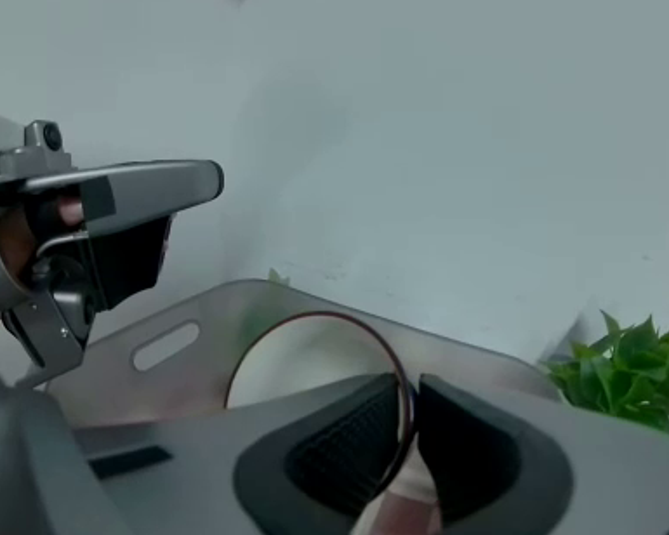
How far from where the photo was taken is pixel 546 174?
12.24 inches

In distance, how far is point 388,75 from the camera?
0.397m

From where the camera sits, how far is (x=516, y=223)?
0.362 meters

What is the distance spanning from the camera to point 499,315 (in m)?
0.427

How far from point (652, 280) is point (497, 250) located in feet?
1.017

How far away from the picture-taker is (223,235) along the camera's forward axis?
2.476 feet

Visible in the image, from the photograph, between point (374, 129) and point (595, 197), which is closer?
point (595, 197)

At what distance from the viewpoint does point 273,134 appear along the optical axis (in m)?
0.565

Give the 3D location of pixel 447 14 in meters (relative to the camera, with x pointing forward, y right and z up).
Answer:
(0.305, 0.164, 0.437)

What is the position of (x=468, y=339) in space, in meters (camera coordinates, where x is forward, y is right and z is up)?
(0.477, 0.263, -0.153)

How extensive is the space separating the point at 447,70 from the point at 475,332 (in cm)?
49.6

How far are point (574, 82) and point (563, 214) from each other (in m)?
0.225

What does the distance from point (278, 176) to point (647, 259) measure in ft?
2.514

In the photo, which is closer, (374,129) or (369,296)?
(374,129)

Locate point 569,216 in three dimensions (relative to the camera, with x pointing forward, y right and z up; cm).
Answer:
(31.0, 37.6, 8.0)

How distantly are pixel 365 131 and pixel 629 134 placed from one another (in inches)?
18.48

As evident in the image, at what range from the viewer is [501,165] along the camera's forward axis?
347mm

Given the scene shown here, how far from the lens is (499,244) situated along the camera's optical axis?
389 millimetres

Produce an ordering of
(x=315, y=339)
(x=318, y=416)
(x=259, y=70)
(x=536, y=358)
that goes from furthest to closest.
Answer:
(x=259, y=70) → (x=536, y=358) → (x=315, y=339) → (x=318, y=416)

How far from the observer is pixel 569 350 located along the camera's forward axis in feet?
1.215

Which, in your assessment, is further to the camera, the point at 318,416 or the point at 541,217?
the point at 541,217

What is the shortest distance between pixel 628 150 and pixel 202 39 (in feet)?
3.136

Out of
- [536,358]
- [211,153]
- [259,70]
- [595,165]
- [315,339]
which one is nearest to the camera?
[315,339]
